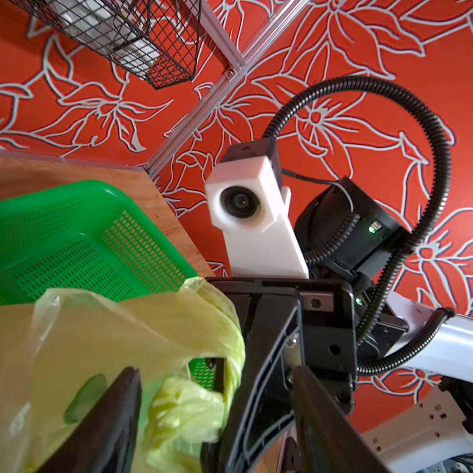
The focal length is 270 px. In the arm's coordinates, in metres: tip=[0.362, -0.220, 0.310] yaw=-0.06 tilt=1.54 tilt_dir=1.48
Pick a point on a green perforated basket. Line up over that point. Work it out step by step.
Green perforated basket: at (64, 245)
Spot straight below the gripper: below the picture
Offset right in the picture ≈ -0.081 m
Offset up in the picture ≈ 0.304 m
Picture right, in the arm's axes = (cos(yaw), sin(yaw)) = (cos(-0.06), sin(-0.06)) = (0.998, -0.060)
Picture up, in the arm's axes = (-sin(yaw), cos(yaw)) = (0.060, 0.998)
Move = offset right × picture right + offset up × picture up = -0.081 × (0.998, -0.060) + 0.304 × (0.060, 0.998) = (-0.063, 0.308) m
Goal = tip + move = (0.362, -0.220) + (-0.063, 0.308) = (0.299, 0.088) m
Length of the move = √((-0.063)² + 0.308²) = 0.314 m
Lined up already (within 0.02 m)? 0.314 ≥ 0.02, so no
